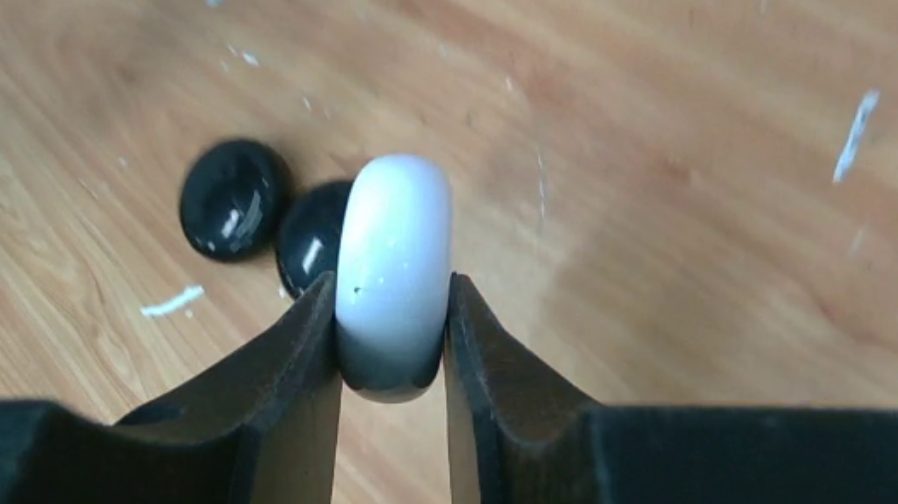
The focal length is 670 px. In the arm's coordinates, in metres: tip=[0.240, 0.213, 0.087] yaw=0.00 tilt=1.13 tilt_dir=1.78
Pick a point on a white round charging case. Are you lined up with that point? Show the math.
White round charging case: at (392, 261)
Where the gripper would land if lowered straight down: (496, 310)
Offset right in the picture ≈ 0.015 m, ignoring height (the point only appears left of the landing spot because of the viewpoint)
Offset up in the picture ≈ 0.002 m
Picture right, in the arm's axes = (cos(yaw), sin(yaw)) = (cos(0.00), sin(0.00)) = (1.000, 0.000)
Picture up, in the arm's axes = (-sin(yaw), cos(yaw)) = (0.000, 1.000)
Move = offset right * picture right + offset up * picture up = 0.015 * (1.000, 0.000) + 0.002 * (0.000, 1.000) = (0.015, 0.002) m
Target = tip + move = (0.240, 0.213) + (0.015, 0.002) = (0.255, 0.215) m
Length of the move = sqrt(0.015^2 + 0.002^2) = 0.015 m
Lined up (within 0.02 m)? 0.015 < 0.02, so yes
